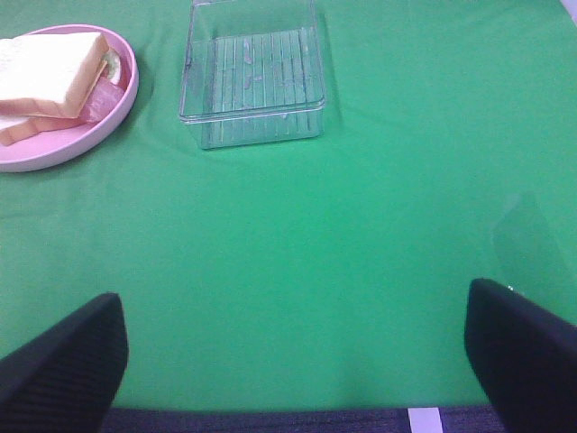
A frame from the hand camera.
The distance between the lens and the plate @ [63, 150] is 41.6 cm.
The distance from the camera to the spot at [344, 24] exceeds that to the spot at [186, 221] by 13.2 cm.
Of the spot at [87, 323] and the spot at [51, 276], the one in front from the camera's view is the spot at [87, 323].
The vector from the spot at [410, 60] to the plate @ [63, 150] has a length of 35.4 cm.
Depth-wise, of the spot at [410, 60] and the spot at [379, 271], the nearer is the spot at [379, 271].
The spot at [97, 52] sits 47.3 cm from the camera.
